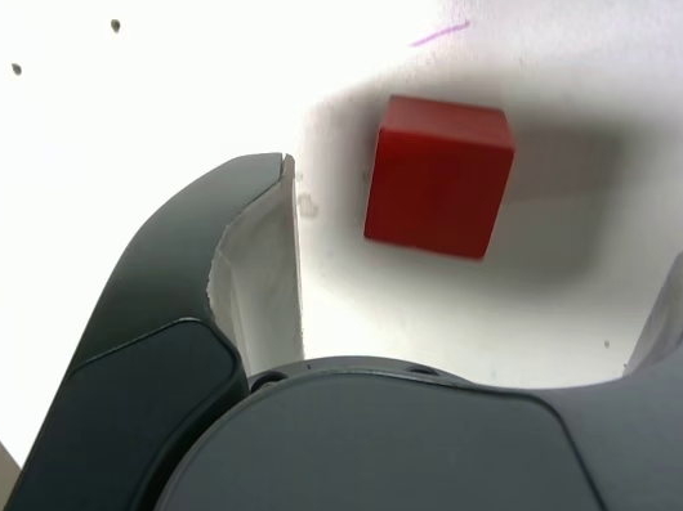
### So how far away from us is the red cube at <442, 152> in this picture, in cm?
It's 15.3 cm away.

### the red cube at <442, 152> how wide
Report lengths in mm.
Just about 40 mm.

